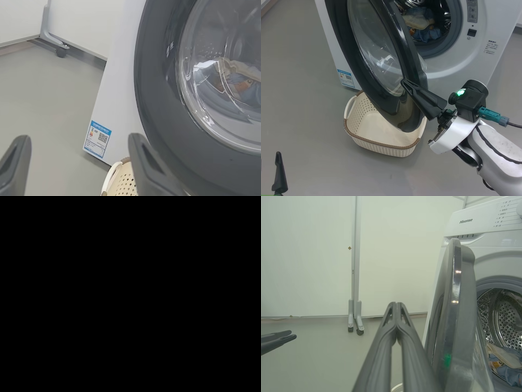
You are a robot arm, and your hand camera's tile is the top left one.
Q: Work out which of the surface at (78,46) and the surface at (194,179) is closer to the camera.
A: The nearer one is the surface at (194,179).
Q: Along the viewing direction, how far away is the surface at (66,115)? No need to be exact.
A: I'd estimate 80 centimetres.
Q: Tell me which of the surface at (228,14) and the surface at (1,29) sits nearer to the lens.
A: the surface at (228,14)
